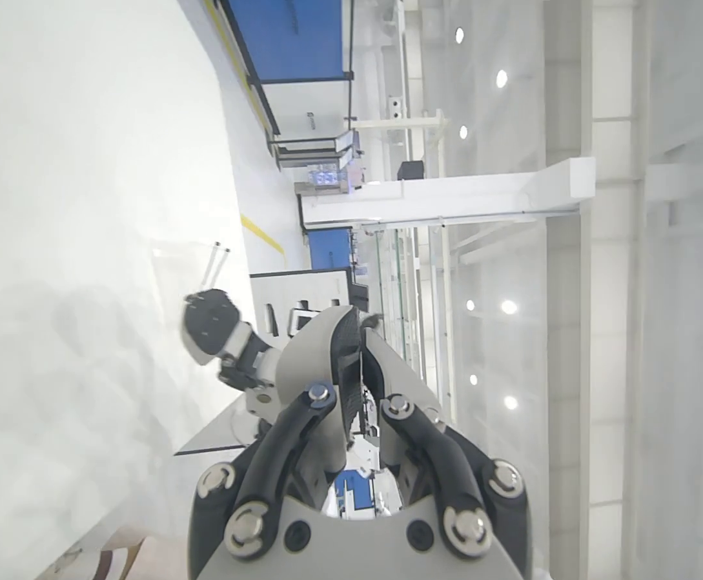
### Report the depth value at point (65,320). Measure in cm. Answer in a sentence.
Relative to the camera, point (65,320) sits at a depth of 20.1 cm.

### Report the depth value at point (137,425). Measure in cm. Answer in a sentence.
Relative to the camera, point (137,425) sits at a depth of 24.4 cm.

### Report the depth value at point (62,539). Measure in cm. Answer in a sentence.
Relative to the camera, point (62,539) sits at a depth of 15.9 cm.

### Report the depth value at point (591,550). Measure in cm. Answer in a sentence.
Relative to the camera, point (591,550) sits at a depth of 224.9 cm.

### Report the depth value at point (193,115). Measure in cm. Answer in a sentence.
Relative to the camera, point (193,115) sits at a depth of 46.3 cm.

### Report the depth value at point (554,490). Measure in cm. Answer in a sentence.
Relative to the camera, point (554,490) sits at a depth of 260.4 cm.

